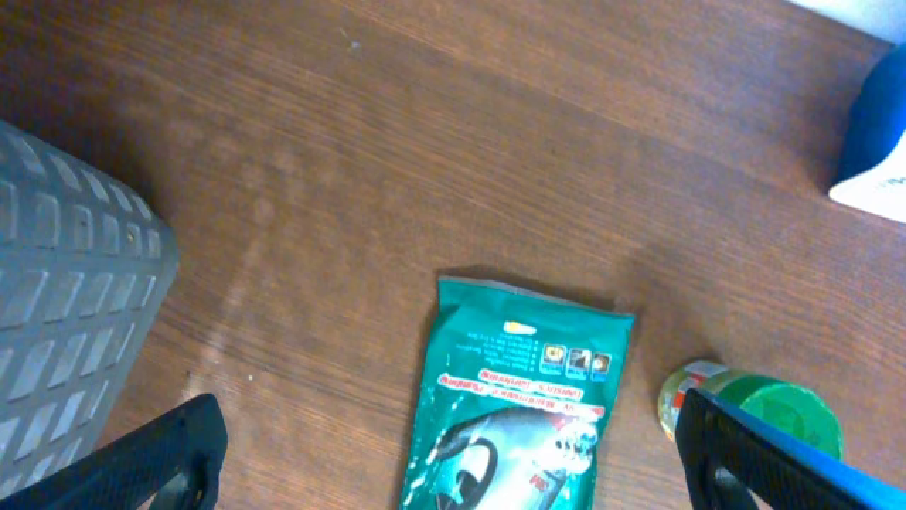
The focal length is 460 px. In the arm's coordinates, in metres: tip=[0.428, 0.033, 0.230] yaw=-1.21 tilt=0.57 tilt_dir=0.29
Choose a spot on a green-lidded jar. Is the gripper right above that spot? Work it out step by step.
Green-lidded jar: pixel (782, 403)
Going straight down, the gripper lands at: (436, 339)
Gap right in the picture ≈ 0.194 m
Gap up in the picture ≈ -0.030 m
Picture right, in the arm's axes = (cos(yaw), sin(yaw)) = (cos(-1.21), sin(-1.21)) = (0.353, -0.936)
Picture up, in the arm's axes = (-sin(yaw), cos(yaw)) = (0.936, 0.353)
Move = gap right × picture right + gap up × picture up = 0.194 × (0.353, -0.936) + (-0.030) × (0.936, 0.353) = (0.040, -0.192) m
New position = tip + move = (0.428, 0.033) + (0.040, -0.192) = (0.468, -0.159) m
Distance to move = √(0.040² + (-0.192)²) = 0.196 m
Lined up (within 0.02 m)? 0.196 ≥ 0.02, so no
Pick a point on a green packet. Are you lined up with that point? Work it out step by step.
Green packet: pixel (527, 349)
Going straight down, the gripper lands at: (436, 339)
Gap right in the picture ≈ 0.061 m
Gap up in the picture ≈ -0.006 m
Picture right, in the arm's axes = (cos(yaw), sin(yaw)) = (cos(-1.21), sin(-1.21)) = (0.353, -0.936)
Picture up, in the arm's axes = (-sin(yaw), cos(yaw)) = (0.936, 0.353)
Move = gap right × picture right + gap up × picture up = 0.061 × (0.353, -0.936) + (-0.006) × (0.936, 0.353) = (0.016, -0.059) m
New position = tip + move = (0.428, 0.033) + (0.016, -0.059) = (0.444, -0.026) m
Distance to move = √(0.016² + (-0.059)²) = 0.061 m
Lined up (within 0.02 m)? 0.061 ≥ 0.02, so no
